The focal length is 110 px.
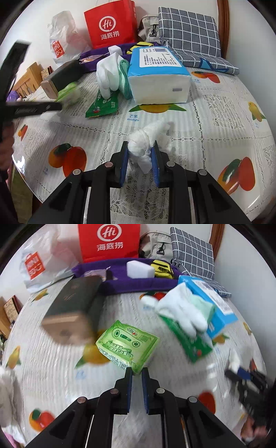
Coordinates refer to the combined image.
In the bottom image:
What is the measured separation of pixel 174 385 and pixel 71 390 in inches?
5.89

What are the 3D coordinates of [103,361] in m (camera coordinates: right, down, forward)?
(-0.048, 0.025, 0.149)

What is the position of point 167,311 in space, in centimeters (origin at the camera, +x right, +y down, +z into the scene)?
(5.7, -5.8, 18.1)

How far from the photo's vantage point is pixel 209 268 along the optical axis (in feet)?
1.042

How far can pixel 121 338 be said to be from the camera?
0.133 m

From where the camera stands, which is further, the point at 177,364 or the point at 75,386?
the point at 177,364

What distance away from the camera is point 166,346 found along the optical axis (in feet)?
0.553

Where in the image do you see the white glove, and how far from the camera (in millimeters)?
(183,310), 155 millimeters

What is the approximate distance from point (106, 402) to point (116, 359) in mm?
68

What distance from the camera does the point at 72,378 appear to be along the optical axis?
13.0cm

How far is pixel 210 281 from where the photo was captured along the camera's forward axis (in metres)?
0.331

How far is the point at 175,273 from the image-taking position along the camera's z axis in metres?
0.278

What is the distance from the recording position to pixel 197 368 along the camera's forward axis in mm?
151

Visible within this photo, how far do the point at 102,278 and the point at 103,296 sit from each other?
0.144 feet

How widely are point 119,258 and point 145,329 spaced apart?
12.75 inches

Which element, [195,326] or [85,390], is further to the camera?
[195,326]

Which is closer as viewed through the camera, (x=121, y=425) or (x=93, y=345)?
(x=121, y=425)

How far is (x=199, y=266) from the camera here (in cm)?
31.1

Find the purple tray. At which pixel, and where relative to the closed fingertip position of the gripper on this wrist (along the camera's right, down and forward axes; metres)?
(138,284), offset (0.005, -0.169, 0.084)
